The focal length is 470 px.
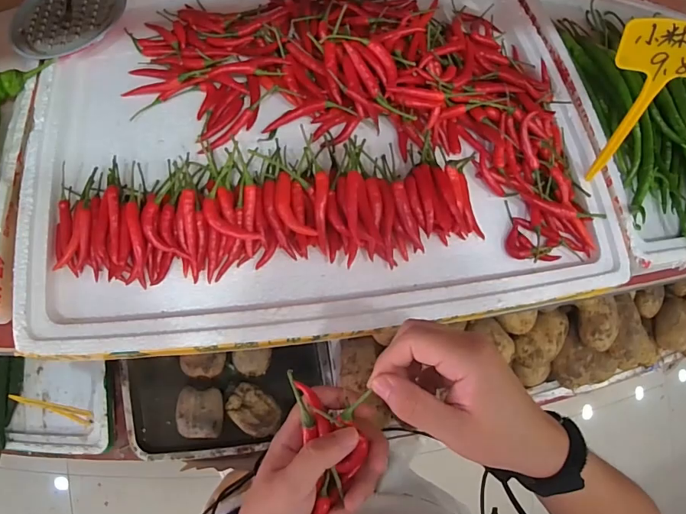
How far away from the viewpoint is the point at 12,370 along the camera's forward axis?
24.82 inches

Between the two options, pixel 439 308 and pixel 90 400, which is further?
pixel 90 400

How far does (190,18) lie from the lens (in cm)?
44.1

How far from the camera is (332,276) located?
41.4 cm

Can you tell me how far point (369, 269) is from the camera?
420 mm

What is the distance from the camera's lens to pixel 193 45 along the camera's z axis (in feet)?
1.453

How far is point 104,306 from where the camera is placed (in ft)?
1.211

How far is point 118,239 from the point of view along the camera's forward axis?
1.172 feet

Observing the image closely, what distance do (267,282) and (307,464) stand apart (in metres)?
0.173

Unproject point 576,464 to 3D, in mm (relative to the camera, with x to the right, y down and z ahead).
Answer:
(161, 139, 266)

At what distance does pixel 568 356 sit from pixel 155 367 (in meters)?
0.701

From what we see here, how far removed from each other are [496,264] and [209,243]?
0.880ft

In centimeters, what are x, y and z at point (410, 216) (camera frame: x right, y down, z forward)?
(6.1, -3.6, 41.7)

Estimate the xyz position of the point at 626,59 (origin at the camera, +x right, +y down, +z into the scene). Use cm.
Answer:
(22.0, -14.5, 28.5)

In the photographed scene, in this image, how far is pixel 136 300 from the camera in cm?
37.5

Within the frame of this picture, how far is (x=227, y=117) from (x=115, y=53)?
0.541 feet

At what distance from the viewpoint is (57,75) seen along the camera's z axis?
0.404 meters

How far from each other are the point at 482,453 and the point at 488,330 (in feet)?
1.317

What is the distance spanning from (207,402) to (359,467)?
0.451 metres
